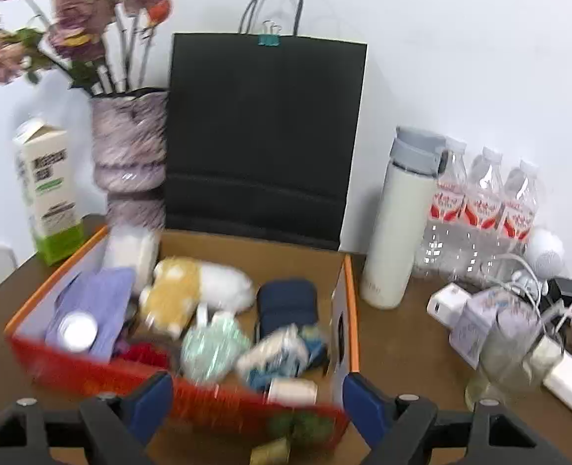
What depth does the camera see the spot at [254, 94] at? Answer: about 432mm
The brown table @ [406, 331] — depth? Answer: about 437mm
How far away from the viewer does the spot at [93, 103] sit? Answer: about 452mm
Give me the depth of the spot at [221, 165]. Answer: about 476mm
Tell me how far into the scene the spot at [313, 424] sits, measured from the camera. Answer: about 254mm
Estimate the distance between the camera and the spot at [280, 9]. Answer: about 465mm
Quick one: depth of the spot at [276, 165]? Answer: about 462mm
